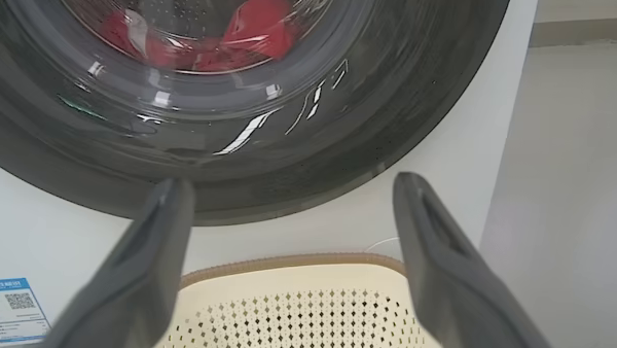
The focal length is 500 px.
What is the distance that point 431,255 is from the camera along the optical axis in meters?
0.083

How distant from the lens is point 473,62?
410 mm

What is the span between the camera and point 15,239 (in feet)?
1.717

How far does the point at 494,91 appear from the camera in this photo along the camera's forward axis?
49.3cm

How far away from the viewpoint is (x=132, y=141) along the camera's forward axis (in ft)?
1.464

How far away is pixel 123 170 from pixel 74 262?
0.166 metres

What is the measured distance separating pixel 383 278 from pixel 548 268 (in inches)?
12.80

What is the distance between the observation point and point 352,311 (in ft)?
1.980

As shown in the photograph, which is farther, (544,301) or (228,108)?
(544,301)

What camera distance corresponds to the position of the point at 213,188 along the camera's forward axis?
47.1cm

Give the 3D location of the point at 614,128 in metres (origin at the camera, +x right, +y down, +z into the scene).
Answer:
(0.642, -0.095, 1.042)

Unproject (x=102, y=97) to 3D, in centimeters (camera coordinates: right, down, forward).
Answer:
(-18.5, -6.8, 44.9)

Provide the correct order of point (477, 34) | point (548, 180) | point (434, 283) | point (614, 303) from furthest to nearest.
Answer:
point (548, 180), point (614, 303), point (477, 34), point (434, 283)

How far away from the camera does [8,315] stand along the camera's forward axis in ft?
1.938

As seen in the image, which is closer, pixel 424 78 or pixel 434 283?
pixel 434 283

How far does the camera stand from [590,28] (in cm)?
136.7

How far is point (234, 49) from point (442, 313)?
467 mm

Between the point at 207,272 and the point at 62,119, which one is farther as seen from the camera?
the point at 207,272

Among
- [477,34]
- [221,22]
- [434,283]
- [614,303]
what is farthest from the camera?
[614,303]

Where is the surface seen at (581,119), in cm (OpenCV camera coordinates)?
(58.9, -11.6, 107.3)

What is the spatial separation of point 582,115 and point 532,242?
1.486 ft

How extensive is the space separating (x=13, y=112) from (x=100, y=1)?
5.48 inches

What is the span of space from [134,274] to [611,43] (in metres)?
1.623
